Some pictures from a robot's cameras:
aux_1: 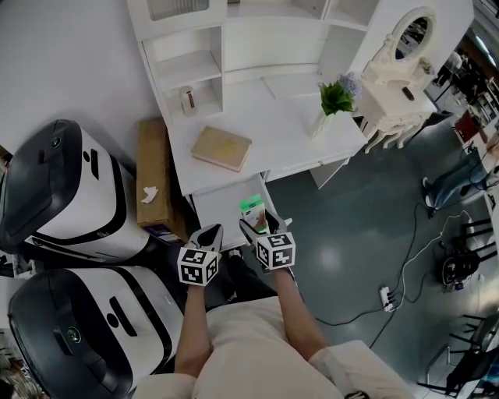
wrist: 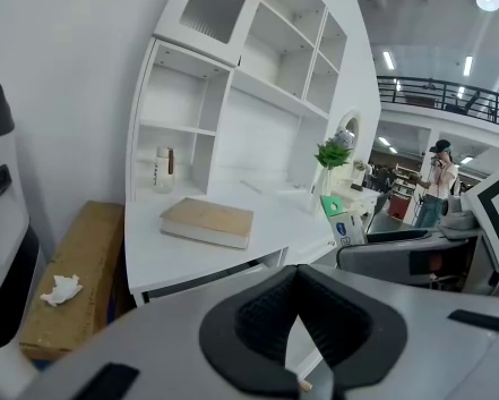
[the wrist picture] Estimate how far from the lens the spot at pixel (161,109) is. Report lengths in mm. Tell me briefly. It's 662 millimetres away.
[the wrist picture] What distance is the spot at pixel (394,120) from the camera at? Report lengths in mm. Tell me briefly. It's 3177 millimetres away.
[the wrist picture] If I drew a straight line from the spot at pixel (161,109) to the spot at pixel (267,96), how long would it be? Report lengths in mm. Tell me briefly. roughly 523 millimetres
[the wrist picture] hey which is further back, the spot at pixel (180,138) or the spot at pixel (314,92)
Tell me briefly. It's the spot at pixel (314,92).
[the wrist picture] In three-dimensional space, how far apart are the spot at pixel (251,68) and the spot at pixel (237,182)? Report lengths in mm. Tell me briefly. They're about 637 millimetres apart.
